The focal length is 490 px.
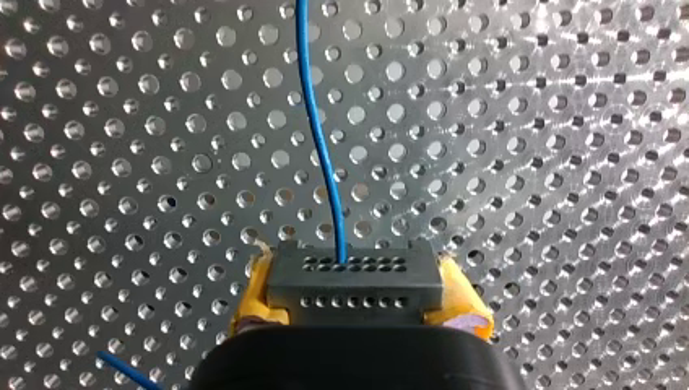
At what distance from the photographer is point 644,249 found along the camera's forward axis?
26.7cm

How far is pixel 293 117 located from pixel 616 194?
173 millimetres

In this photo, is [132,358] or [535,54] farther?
[132,358]

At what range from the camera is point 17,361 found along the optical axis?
27.4cm

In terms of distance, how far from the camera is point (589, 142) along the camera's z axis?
0.253 m

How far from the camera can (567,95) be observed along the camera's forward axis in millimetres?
245

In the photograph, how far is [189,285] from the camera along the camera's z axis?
26.5cm

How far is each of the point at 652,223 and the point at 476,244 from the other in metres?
0.094

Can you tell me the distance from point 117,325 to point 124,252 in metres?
0.043

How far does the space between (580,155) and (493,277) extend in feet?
0.257

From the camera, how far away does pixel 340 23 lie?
233 millimetres

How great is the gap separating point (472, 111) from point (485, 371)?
0.189m

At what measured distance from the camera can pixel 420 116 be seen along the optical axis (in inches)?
9.65

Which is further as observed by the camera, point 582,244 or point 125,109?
point 582,244

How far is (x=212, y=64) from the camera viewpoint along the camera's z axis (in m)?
0.238

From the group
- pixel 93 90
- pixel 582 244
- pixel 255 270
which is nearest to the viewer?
pixel 255 270

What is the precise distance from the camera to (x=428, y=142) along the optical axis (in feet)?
0.815

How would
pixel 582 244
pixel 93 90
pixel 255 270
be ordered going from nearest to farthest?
1. pixel 255 270
2. pixel 93 90
3. pixel 582 244

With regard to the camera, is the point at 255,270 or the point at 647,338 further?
the point at 647,338

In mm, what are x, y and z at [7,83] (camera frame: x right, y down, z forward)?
(-164, -60, 236)

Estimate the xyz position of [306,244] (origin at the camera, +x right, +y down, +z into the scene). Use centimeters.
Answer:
(-2.1, 1.9, 25.8)

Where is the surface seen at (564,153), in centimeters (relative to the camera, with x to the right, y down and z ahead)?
(11.2, -2.8, 25.2)

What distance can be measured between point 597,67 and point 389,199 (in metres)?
0.121
